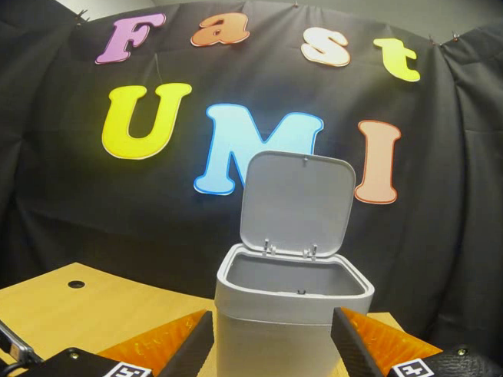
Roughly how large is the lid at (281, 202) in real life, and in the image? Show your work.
Physical span ≈ 19.2 cm
Opposite edges: (243, 197), (349, 211)
Span in pixels = √((349 − 243)² + (211 − 197)²) = 107 px
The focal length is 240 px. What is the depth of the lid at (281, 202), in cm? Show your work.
Distance = focal length × physical span ÷ span in pixels = 240 × 19.2 ÷ 107 = 43.1 cm
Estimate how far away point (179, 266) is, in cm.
67.9
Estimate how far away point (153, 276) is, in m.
0.678
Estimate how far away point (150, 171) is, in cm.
65.6
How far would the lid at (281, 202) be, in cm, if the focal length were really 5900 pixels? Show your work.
Distance = focal length × physical span ÷ span in pixels = 5900 × 19.2 ÷ 107 = 1058.7 cm
